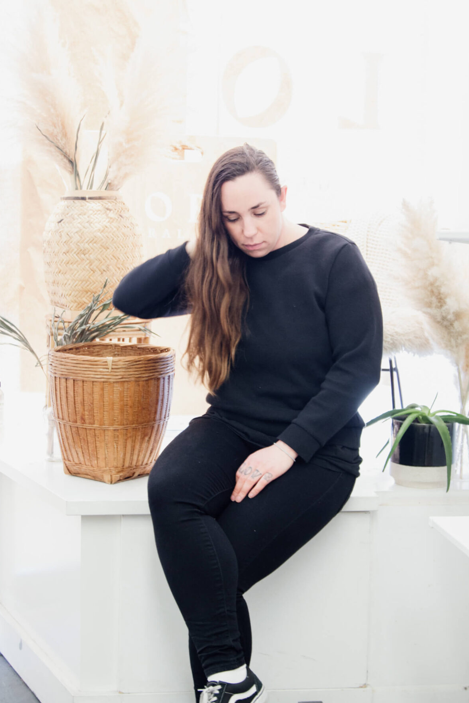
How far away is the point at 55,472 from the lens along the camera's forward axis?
2.15m

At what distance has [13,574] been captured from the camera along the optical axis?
2.43 metres

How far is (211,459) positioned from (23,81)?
3.42 ft

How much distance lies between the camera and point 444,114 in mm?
2570

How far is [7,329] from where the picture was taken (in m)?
2.26

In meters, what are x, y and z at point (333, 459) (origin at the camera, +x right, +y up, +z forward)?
(0.21, -0.23, 1.89)

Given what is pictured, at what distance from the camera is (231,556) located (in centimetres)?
175

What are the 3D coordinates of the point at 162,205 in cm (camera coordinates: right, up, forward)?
(-21, 43, 264)

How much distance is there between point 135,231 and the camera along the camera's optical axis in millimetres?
2275

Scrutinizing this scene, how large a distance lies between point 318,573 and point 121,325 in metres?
0.80

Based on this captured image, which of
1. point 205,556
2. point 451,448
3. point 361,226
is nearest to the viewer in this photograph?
point 205,556

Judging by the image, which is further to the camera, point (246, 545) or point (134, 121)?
point (134, 121)

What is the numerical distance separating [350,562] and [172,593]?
423mm

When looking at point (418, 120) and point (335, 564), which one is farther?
point (418, 120)

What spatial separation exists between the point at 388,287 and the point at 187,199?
661mm

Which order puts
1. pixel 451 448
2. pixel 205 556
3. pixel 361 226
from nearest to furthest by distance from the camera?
pixel 205 556, pixel 451 448, pixel 361 226

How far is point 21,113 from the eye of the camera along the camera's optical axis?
7.22 feet

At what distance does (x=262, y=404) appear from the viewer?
1.93m

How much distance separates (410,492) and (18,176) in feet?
4.63

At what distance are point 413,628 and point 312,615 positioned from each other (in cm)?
25

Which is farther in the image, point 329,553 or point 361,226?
point 361,226

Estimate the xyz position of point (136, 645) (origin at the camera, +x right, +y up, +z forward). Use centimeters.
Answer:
(-22, -65, 199)

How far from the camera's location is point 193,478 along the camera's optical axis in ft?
5.90
